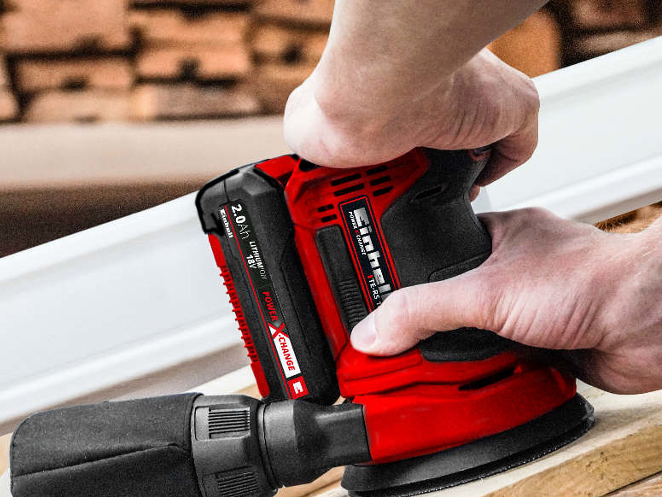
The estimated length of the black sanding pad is 12 centimeters.
